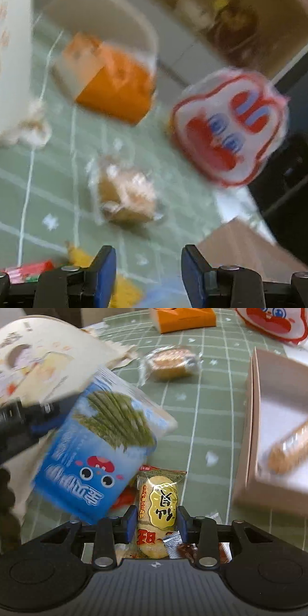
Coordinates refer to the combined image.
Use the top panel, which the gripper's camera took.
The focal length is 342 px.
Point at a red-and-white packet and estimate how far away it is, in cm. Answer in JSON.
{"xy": [231, 127], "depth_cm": 61.8}
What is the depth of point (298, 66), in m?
3.027
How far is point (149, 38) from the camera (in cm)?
105.0
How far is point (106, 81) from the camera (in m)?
0.464
